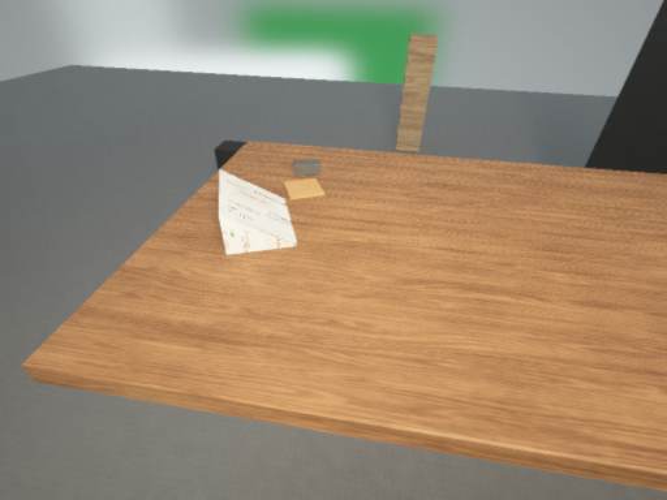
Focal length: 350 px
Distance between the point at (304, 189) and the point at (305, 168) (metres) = 0.065 meters
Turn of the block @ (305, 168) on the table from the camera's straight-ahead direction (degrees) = 82°
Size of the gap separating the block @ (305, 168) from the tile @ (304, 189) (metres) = 0.020 meters
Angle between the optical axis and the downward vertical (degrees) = 53°
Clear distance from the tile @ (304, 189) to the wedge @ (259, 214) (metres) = 0.009 meters
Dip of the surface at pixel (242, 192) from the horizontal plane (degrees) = 33°
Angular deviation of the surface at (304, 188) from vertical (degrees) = 89°
